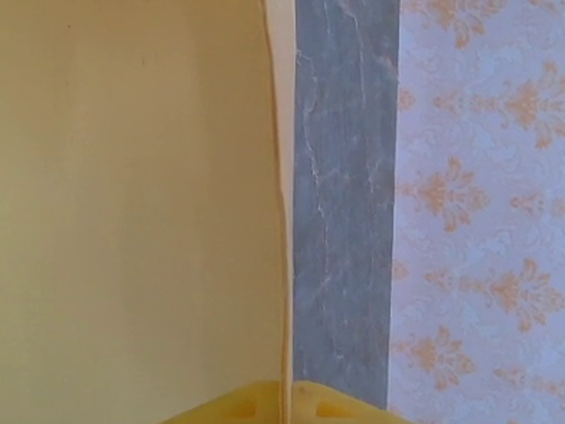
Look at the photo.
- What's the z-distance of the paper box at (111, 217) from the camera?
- 16.0 centimeters
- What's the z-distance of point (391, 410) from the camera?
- 51.9 centimeters
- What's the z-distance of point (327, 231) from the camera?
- 34.8 centimeters
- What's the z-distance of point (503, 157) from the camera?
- 40.8 centimeters
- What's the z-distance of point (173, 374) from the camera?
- 16.5 centimeters
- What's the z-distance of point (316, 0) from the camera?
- 29.8 centimeters
